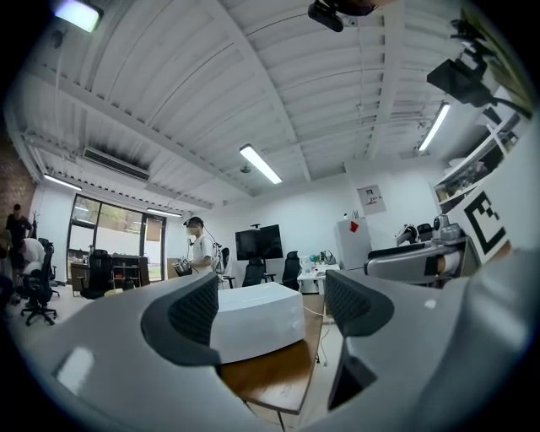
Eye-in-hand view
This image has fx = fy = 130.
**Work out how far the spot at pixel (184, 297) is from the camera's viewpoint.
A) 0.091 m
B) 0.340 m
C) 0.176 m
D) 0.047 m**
D

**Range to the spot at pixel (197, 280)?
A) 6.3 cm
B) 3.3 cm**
A

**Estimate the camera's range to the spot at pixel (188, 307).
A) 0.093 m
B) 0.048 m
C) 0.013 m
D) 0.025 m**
B

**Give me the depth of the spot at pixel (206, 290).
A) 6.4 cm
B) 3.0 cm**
A

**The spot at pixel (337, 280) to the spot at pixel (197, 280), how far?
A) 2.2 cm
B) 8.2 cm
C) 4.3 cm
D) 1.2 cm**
B

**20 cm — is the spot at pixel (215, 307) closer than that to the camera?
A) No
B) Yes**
B

